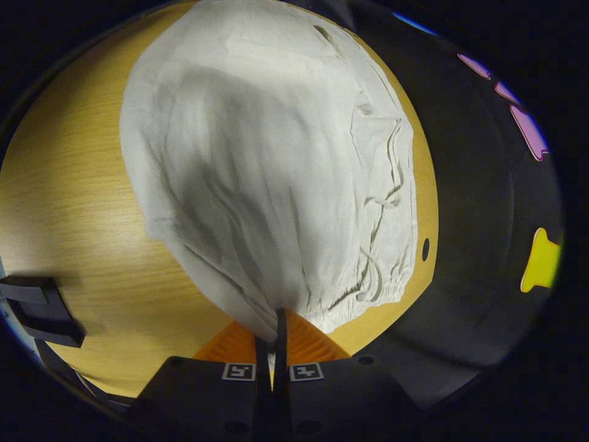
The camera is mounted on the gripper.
From the camera's point of view, how much farther is point (293,306) than the trousers located at (264,172)? Report lengths in centimeters. Use a full sentence.
In this image, point (293,306) is behind the trousers located at (264,172) by roughly 2.0 centimetres.
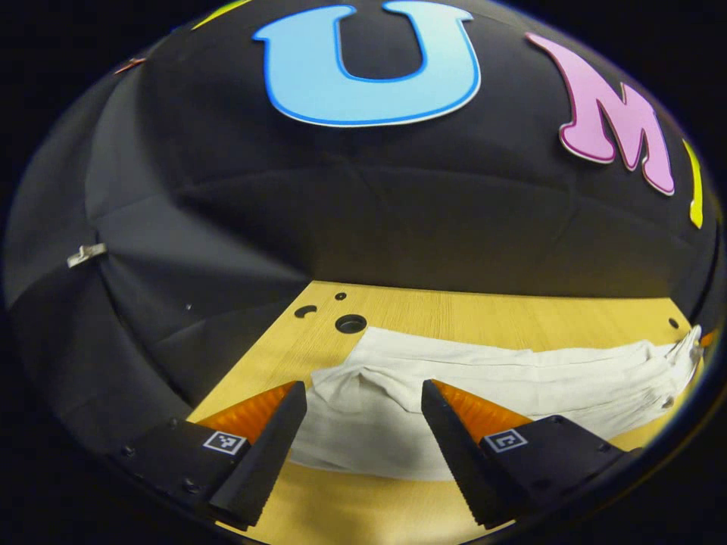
From the camera's point of view, how much farther is the pale wooden worktop located at (485,310) than point (510,137)? Report lengths in centimeters. Use a full sentence.
In this image, the pale wooden worktop located at (485,310) is behind point (510,137) by roughly 17.4 centimetres.
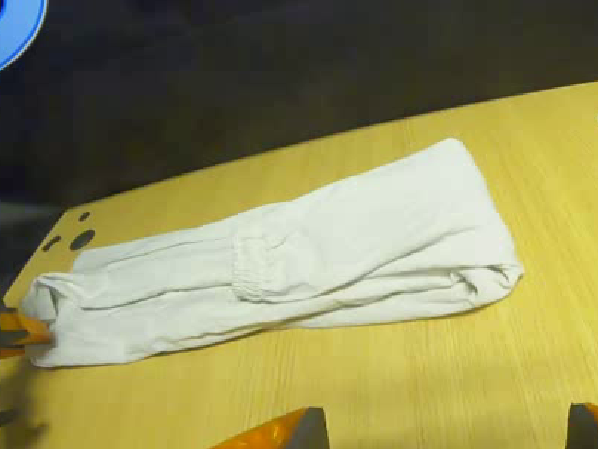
From the camera's point of view, how much farther is point (428,24) than the trousers located at (310,261)? Report lengths in centimeters. Use a full sentence.
In this image, point (428,24) is behind the trousers located at (310,261) by roughly 9.9 centimetres.
